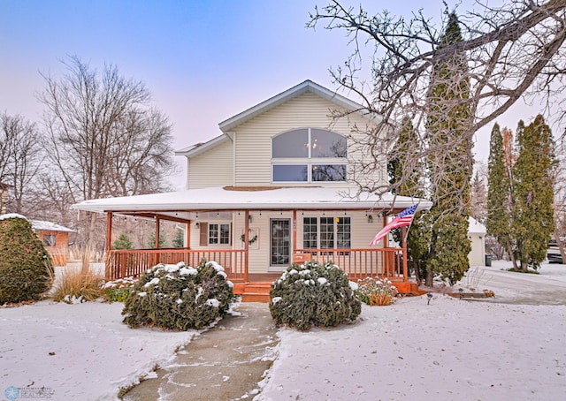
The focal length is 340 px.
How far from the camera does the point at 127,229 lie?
93.8ft

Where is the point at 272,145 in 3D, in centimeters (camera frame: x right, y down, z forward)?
(-36, -198, 1203)

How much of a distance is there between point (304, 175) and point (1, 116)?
22.1 meters

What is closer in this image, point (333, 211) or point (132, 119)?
point (333, 211)

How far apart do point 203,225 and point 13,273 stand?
585 centimetres

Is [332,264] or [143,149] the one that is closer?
[332,264]

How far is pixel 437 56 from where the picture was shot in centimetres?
378

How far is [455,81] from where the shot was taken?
3531mm

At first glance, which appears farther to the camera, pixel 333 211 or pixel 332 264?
pixel 333 211

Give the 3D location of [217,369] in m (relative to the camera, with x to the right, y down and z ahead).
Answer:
(-0.86, 2.22, 4.41)

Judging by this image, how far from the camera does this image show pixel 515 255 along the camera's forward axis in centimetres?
1816

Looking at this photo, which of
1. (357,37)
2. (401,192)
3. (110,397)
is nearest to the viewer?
(110,397)

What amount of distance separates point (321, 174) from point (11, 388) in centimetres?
985

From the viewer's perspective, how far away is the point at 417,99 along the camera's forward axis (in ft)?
12.8

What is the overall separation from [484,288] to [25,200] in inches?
1027

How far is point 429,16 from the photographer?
405 centimetres

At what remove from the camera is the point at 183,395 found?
364 centimetres

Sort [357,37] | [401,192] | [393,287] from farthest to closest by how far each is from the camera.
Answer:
[401,192] > [393,287] > [357,37]

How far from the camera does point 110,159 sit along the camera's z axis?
2258 cm

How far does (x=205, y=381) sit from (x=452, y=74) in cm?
479

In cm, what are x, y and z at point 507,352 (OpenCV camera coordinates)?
(302, 206, 454)

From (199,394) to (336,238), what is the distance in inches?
335

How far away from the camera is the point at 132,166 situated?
24.0m
